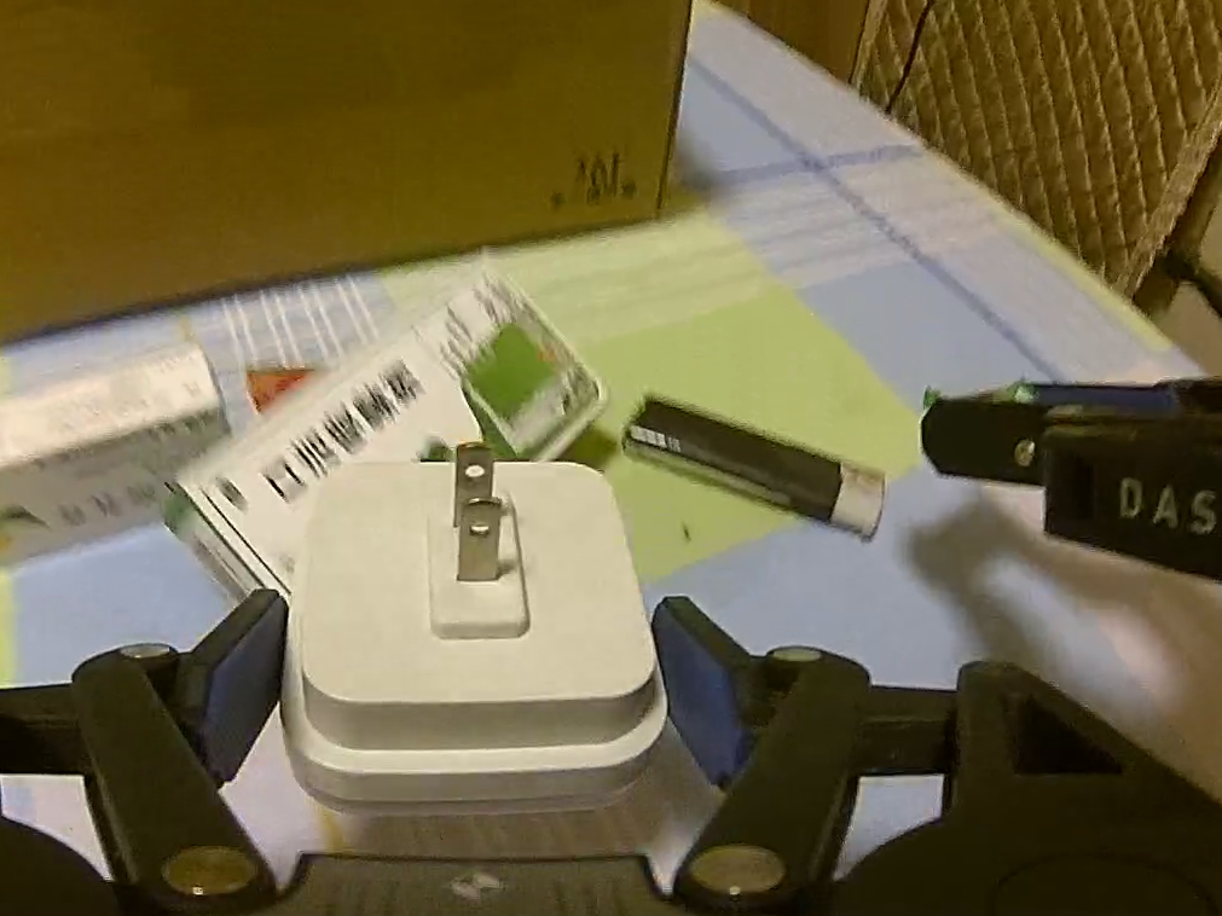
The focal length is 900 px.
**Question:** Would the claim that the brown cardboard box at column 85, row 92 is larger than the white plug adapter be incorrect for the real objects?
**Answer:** No.

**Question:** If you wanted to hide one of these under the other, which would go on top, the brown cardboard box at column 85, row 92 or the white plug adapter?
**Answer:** The brown cardboard box.

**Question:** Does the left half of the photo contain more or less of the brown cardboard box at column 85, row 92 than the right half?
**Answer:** More.

